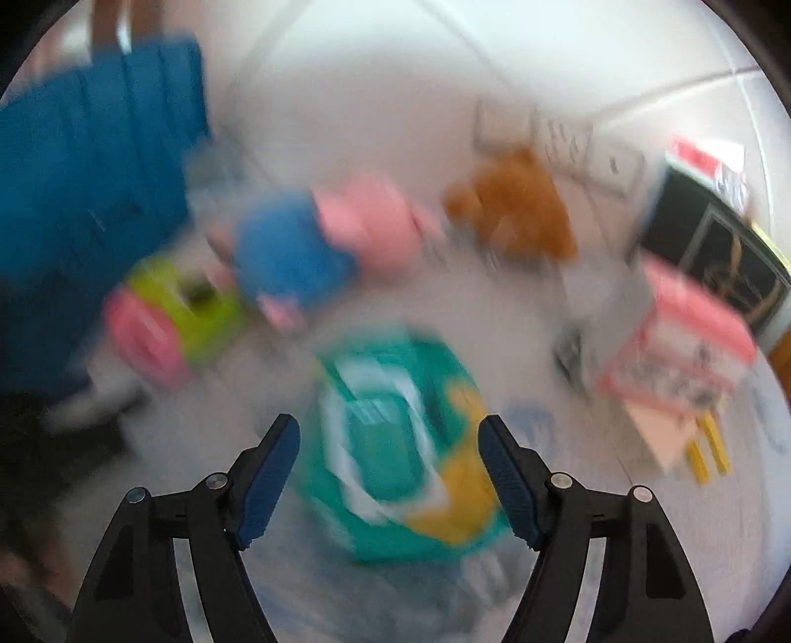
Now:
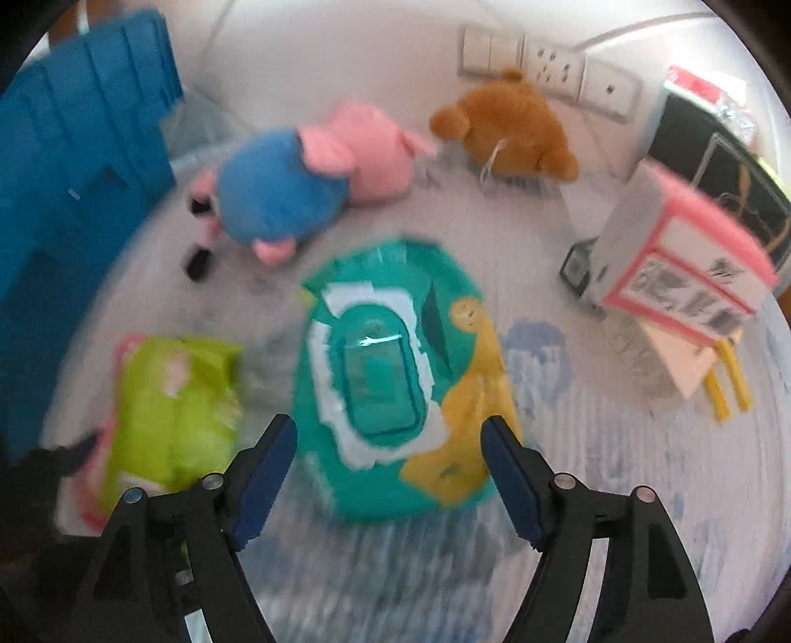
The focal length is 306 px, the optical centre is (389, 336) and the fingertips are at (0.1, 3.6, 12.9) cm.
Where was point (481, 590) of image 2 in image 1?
[463, 639]
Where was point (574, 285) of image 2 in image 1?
[565, 366]
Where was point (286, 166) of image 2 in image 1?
[302, 235]
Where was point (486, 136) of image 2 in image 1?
[494, 215]
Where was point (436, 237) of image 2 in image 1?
[439, 318]
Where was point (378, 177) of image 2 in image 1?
[387, 253]
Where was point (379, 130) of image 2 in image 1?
[392, 206]
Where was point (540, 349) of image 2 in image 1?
[531, 424]
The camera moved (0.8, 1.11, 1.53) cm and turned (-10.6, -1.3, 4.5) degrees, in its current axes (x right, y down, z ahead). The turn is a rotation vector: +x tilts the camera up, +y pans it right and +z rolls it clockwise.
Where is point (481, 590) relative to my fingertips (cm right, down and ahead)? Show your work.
Same point in image 1: (463, 639)
Lens distortion: too large to triangulate
Estimated depth ~ 10.8 cm
Right of the camera ~ 4.6 cm
Down from the camera ~ 12.8 cm
Offset = (right, down, depth) - fingertips = (4.6, 12.8, 10.8) - (0.1, 3.6, 12.9) = (4.5, 9.2, -2.1) cm
Would closing now pinch that exact spot? no
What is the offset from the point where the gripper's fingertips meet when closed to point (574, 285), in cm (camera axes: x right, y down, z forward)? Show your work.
Same point in image 1: (565, 366)
Lens distortion: too large to triangulate
Estimated depth ~ 20.1 cm
Right of the camera ~ 14.1 cm
Down from the camera ~ -3.9 cm
Offset = (right, down, depth) - fingertips = (14.1, -3.9, 20.1) - (0.1, 3.6, 12.9) = (14.0, -7.5, 7.2) cm
Would closing now pinch that exact spot? no
